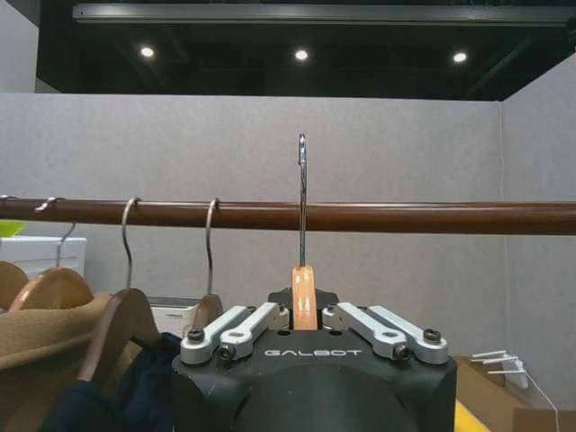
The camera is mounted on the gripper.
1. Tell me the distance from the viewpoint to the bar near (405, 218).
26.8 cm
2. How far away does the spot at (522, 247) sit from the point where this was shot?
178.5 cm
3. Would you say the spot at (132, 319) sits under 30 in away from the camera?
yep
